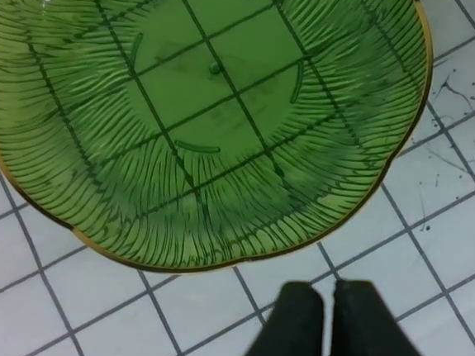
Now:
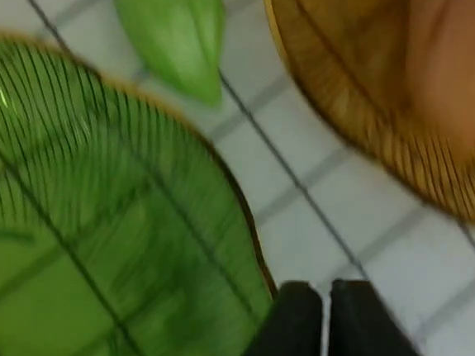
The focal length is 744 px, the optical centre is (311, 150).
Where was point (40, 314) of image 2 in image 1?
[253, 44]
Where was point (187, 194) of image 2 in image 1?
out of view
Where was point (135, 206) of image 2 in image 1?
out of view
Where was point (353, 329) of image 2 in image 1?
on the gripper
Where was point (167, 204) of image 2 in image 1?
out of view
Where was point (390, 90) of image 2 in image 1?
out of view
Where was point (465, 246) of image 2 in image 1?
out of view
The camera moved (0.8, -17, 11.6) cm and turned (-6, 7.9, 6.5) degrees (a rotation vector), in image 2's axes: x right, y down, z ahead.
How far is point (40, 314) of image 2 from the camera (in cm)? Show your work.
In image 1: (253, 44)
Lens distortion: small
With the camera's turn undone = (253, 44) rotated by (6, -7.9, -6.5) degrees = (129, -27)
Disparity in y = -27 - 314 = -341 px
Pixels from centre = -27 - 150 = -177 px
Depth = (focal length · move down - pixels from centre · move ahead) / disparity = (744 · (-17) - (-177) · 11.6) / (-341) = (-12648 - (-2053.2)) / (-341) = -10594.8 / (-341) = 31.1 cm
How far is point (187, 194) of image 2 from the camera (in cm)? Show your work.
In image 1: out of view, so can't triangulate
Depth by eye ≈ 30.9 cm
